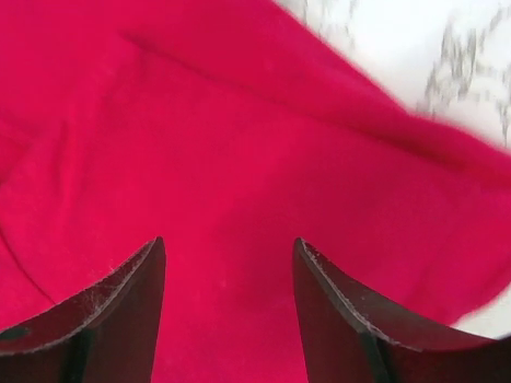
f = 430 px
Need depth of the cloth at [97, 92] from the camera.
A: 72.8 centimeters B: 19.7 centimeters C: 37.9 centimeters D: 139.7 centimeters
Answer: B
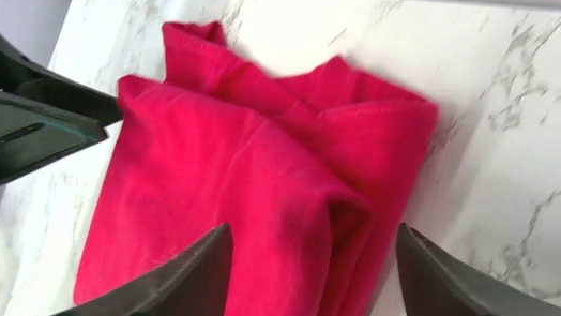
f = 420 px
Need depth of the cloth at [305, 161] from the camera.
A: 16.7 centimeters B: 28.6 centimeters
Answer: A
